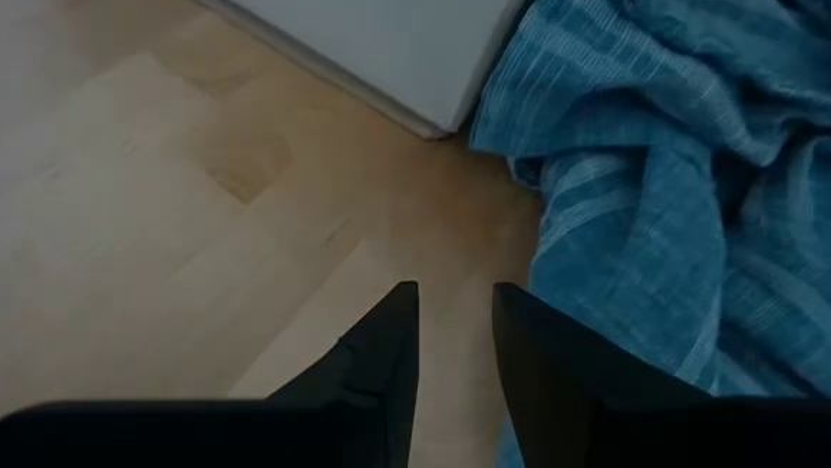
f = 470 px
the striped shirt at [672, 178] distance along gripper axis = 5.4 cm
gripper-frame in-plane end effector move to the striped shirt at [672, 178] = 7.5 cm right, 1.8 cm up
